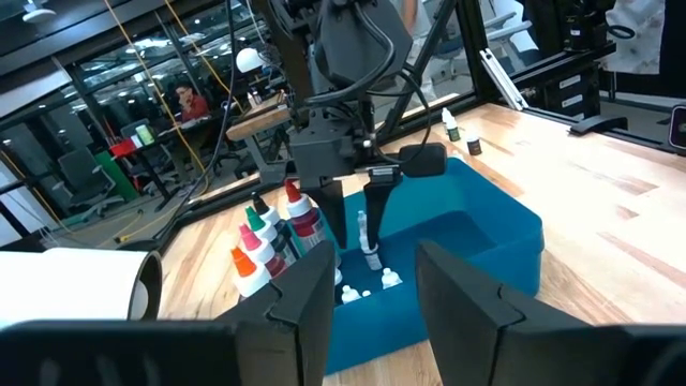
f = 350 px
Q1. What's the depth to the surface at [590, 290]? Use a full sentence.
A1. The distance from the camera to the surface at [590, 290] comes out to 10.6 in.

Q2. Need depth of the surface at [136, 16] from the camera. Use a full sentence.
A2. The distance from the camera to the surface at [136, 16] is 123.7 in.

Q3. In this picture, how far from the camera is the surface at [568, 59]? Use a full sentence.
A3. The surface at [568, 59] appears at a camera distance of 26.8 in.

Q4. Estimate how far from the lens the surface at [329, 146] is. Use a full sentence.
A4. Measured from the camera, the surface at [329, 146] is 10.7 in away.

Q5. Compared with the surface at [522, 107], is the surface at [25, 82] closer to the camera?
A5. no

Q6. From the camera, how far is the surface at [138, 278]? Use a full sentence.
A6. From the lens, the surface at [138, 278] is about 13.1 in away.

